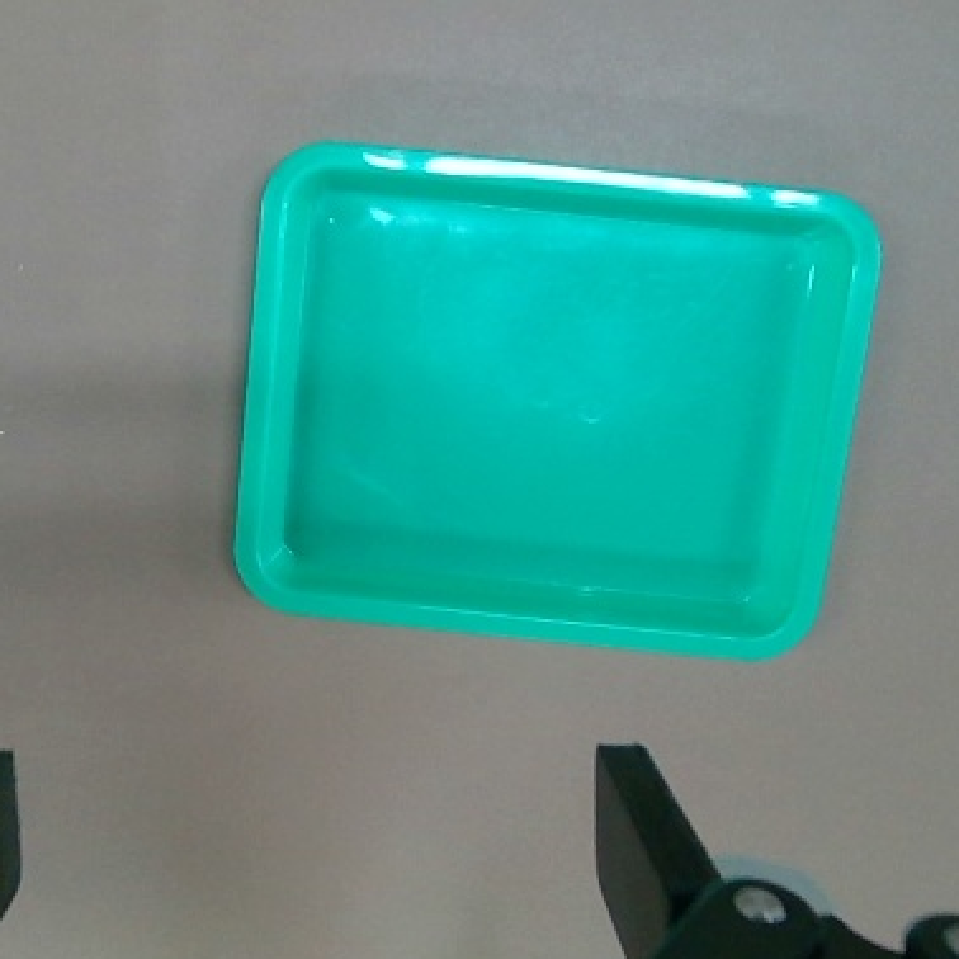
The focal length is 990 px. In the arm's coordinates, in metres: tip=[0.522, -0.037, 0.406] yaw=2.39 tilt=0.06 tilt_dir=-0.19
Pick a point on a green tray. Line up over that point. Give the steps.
Green tray: at (554, 391)
Going straight down, the gripper lands at: (383, 405)
Error right in the picture ≈ 0.098 m
Error up in the picture ≈ 0.008 m
Picture right, in the arm's axes = (cos(yaw), sin(yaw)) = (cos(2.39), sin(2.39)) = (-0.731, 0.683)
Picture up, in the arm's axes = (-sin(yaw), cos(yaw)) = (-0.683, -0.731)
Move = error right × picture right + error up × picture up = 0.098 × (-0.731, 0.683) + 0.008 × (-0.683, -0.731) = (-0.077, 0.061) m
New position = tip + move = (0.522, -0.037) + (-0.077, 0.061) = (0.445, 0.024) m
Length of the move = √((-0.077)² + 0.061²) = 0.098 m
Lined up already (within 0.02 m)? 0.098 ≥ 0.02, so no
